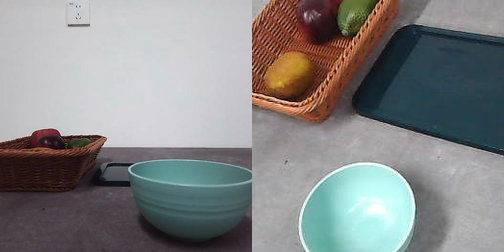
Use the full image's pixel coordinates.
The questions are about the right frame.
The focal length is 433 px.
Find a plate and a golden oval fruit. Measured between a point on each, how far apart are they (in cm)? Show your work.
Plate: pixel (477, 90), depth ≈ 52.4 cm
Golden oval fruit: pixel (290, 74), depth ≈ 56.8 cm
Offset in the image plane ≈ 23.5 cm
Depth offset = 56.8 − 52.4 = 4.4 cm
Straight-line distance = √(offset in the image plane² + depth offset²) = √(23.5² + 4.4²) = 23.9 cm
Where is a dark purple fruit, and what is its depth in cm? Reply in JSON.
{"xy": [318, 16], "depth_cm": 60.4}
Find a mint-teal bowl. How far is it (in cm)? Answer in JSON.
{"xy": [357, 218], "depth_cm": 47.7}
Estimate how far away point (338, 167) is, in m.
0.533
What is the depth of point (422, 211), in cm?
46.7
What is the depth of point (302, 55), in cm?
58.2
